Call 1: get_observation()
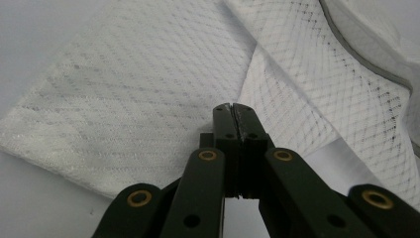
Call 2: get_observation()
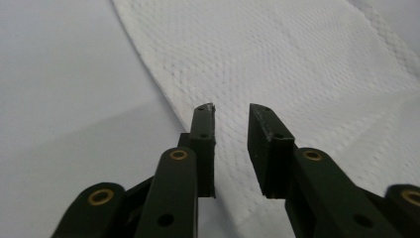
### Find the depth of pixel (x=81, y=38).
15.5 centimeters

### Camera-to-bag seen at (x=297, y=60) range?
20.6 centimeters

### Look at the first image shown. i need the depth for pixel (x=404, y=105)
21.1 centimeters

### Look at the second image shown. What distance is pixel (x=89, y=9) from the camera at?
16.6 centimeters

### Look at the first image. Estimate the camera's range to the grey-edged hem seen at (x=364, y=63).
22.0 centimeters

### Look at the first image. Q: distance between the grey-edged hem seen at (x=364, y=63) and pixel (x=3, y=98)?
29.3 centimeters

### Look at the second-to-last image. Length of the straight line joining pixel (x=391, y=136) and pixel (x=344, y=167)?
5.2 centimeters

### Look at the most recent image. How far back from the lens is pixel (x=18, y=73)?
13.2 centimeters

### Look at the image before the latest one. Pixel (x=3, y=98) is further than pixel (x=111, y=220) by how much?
6.1 centimeters

